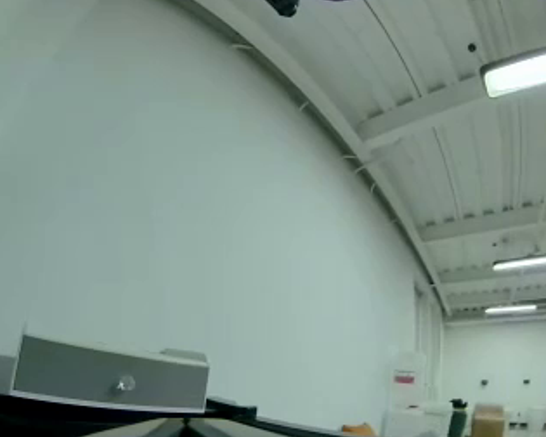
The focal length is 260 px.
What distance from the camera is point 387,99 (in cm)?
204.2

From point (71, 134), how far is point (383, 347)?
238.7cm

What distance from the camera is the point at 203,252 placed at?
80.9 cm

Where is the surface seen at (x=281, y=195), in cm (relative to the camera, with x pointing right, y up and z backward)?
(4.1, 10.9, -128.6)

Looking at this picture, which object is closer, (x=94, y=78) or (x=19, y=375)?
(x=19, y=375)

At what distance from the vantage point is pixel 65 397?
0.162 m

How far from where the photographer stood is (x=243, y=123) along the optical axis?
122.4cm

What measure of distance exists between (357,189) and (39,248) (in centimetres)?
222.8

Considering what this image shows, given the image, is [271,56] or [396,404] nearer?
[271,56]

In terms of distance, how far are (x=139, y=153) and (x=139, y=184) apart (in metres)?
0.107

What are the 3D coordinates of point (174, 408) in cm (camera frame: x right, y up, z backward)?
(-10.9, -23.4, -25.1)

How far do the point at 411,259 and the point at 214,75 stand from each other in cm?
316.4

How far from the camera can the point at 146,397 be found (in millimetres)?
230

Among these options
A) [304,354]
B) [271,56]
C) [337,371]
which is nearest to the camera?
[304,354]

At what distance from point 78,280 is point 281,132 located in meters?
1.276

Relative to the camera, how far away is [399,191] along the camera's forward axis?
2916mm

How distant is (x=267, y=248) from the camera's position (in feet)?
3.554

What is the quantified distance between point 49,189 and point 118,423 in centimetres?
55.5

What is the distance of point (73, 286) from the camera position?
0.456m

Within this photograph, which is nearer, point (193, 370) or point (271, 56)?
point (193, 370)

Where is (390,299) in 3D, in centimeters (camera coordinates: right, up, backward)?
(107.0, -65.6, -231.6)

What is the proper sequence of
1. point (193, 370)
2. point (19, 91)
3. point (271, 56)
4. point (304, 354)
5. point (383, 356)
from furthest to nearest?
point (383, 356)
point (271, 56)
point (304, 354)
point (19, 91)
point (193, 370)

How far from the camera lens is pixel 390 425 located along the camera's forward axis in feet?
6.415
